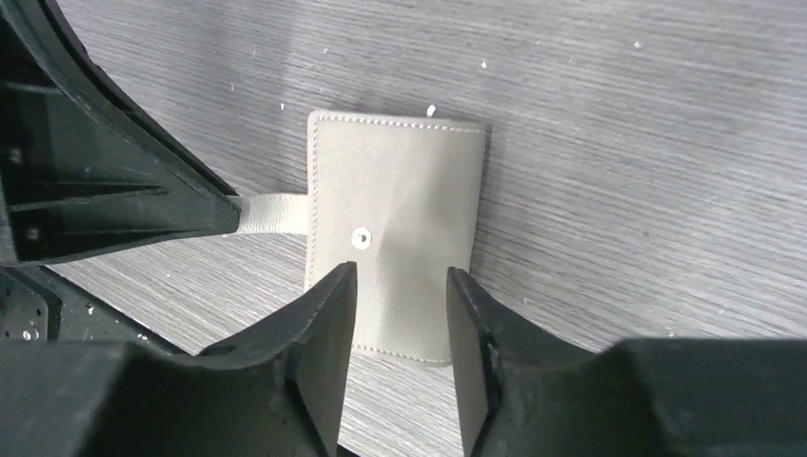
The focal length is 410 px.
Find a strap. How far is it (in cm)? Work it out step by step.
Pixel: (273, 211)
Endpoints: (269, 194), (269, 232)
Span in pixels = 232 − 194 = 38 px
Physical span ≈ 1.9 cm
Depth = focal length × physical span / span in pixels = 410 × 1.9 / 38 = 20.5 cm
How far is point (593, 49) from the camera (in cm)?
15.5
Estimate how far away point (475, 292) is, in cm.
11.4
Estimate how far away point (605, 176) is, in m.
0.161
